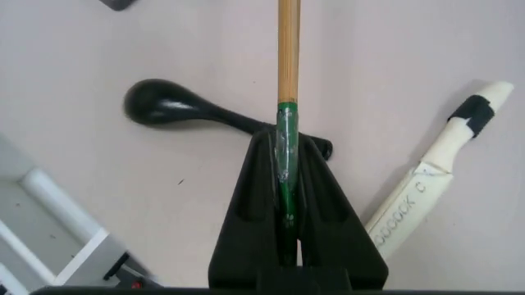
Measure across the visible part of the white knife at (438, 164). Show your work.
Actual size ≈ 2.8 cm
Edge pixels: (426, 154), (452, 175)
Size in pixels = √((452 - 426)² + (175 - 154)²) = 33 px
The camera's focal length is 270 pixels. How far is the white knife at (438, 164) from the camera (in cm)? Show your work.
Distance from the camera = focal length × actual size / size in pixels = 270 × 2.8 / 33 = 22.9 cm
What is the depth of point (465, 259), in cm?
21.0
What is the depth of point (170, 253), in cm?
19.7
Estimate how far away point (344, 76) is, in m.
0.265
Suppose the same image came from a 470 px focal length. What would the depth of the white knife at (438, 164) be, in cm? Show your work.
Distance from the camera = focal length × actual size / size in pixels = 470 × 2.8 / 33 = 39.9 cm
